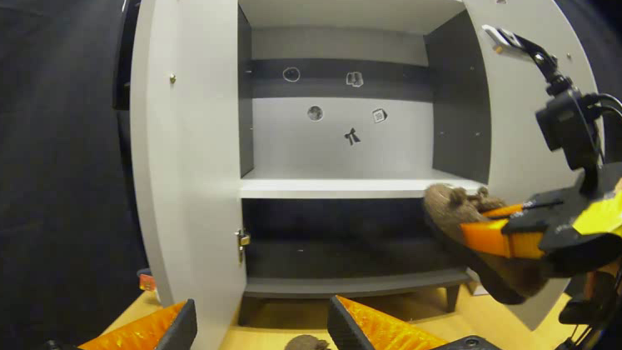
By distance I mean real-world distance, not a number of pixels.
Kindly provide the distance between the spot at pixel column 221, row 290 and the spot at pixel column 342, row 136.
488 millimeters
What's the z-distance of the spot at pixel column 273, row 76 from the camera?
612 millimeters
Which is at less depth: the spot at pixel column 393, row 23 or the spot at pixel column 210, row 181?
the spot at pixel column 210, row 181
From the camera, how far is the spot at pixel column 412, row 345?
85 millimeters
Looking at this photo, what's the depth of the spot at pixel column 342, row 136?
649 millimeters
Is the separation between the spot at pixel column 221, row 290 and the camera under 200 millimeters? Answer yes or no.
no
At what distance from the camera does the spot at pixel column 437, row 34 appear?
547 millimeters
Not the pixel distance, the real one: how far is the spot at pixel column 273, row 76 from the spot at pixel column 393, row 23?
357 millimeters
